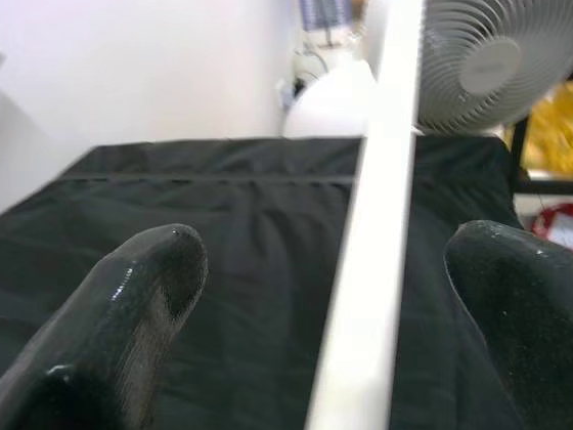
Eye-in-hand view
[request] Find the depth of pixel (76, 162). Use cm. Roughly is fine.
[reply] approx. 63 cm
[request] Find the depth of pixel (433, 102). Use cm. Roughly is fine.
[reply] approx. 57 cm
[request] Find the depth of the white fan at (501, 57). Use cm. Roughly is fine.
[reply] approx. 49 cm
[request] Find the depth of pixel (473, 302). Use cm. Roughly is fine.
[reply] approx. 9 cm
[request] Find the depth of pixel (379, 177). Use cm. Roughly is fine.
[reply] approx. 27 cm
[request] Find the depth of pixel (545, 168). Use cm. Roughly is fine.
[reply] approx. 95 cm
